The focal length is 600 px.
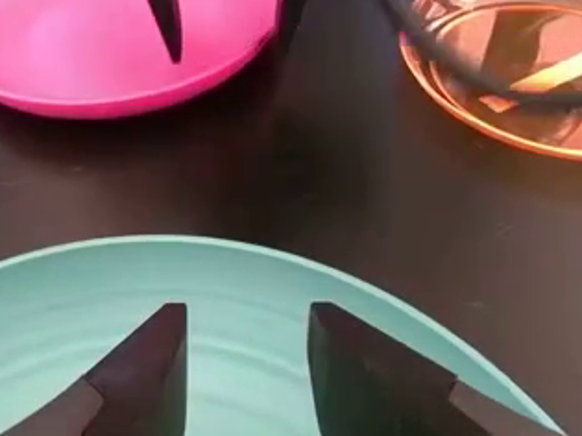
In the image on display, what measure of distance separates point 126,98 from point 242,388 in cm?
14.9

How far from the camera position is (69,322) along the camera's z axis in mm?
184

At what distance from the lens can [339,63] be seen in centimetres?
33.0

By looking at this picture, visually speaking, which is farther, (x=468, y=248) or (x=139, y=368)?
(x=468, y=248)

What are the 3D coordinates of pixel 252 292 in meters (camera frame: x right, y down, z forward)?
(-0.013, 0.024, 0.196)

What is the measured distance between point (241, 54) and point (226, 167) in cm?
5.8

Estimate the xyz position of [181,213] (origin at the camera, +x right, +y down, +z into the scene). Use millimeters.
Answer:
(-47, -2, 254)

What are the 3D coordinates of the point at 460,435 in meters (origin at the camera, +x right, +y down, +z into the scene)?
(0.017, 0.022, 0.064)

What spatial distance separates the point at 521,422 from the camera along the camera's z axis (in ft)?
0.226

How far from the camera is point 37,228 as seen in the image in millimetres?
245

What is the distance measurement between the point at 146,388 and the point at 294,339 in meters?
0.124

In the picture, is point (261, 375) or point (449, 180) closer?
point (261, 375)

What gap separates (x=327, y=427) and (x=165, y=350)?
1.20 inches

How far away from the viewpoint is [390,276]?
0.238 m

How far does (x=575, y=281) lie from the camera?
0.242 meters

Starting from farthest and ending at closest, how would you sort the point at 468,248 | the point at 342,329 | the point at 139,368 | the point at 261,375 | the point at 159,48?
the point at 159,48 > the point at 468,248 > the point at 261,375 > the point at 342,329 > the point at 139,368

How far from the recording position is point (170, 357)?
0.079 metres

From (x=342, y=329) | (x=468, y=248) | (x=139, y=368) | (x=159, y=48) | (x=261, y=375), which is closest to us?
(x=139, y=368)

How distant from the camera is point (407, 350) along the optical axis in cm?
8.8

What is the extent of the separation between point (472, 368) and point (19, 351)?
13.6 centimetres

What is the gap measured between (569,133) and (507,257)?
80mm

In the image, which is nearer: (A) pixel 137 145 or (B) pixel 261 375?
(B) pixel 261 375

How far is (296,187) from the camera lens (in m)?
0.268
